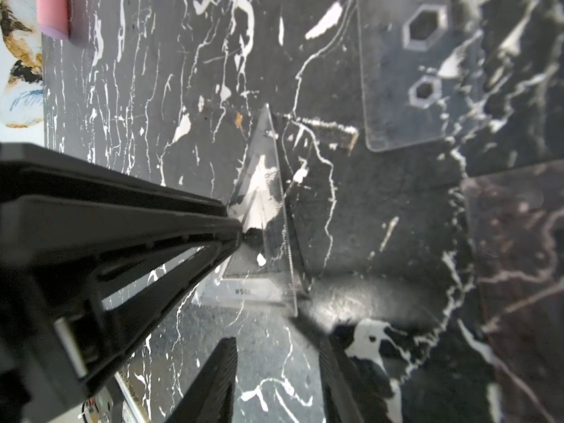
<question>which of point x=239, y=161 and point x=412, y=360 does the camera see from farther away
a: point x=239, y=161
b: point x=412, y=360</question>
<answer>a: point x=239, y=161</answer>
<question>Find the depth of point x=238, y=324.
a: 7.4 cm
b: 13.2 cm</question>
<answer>b: 13.2 cm</answer>
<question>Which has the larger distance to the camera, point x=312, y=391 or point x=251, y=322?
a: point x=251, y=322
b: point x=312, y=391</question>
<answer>a: point x=251, y=322</answer>
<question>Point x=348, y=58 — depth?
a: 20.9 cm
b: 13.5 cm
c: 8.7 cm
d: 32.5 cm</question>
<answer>c: 8.7 cm</answer>
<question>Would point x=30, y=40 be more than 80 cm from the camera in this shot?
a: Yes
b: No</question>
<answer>b: No</answer>
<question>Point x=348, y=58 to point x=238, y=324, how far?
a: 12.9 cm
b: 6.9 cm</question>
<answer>a: 12.9 cm</answer>
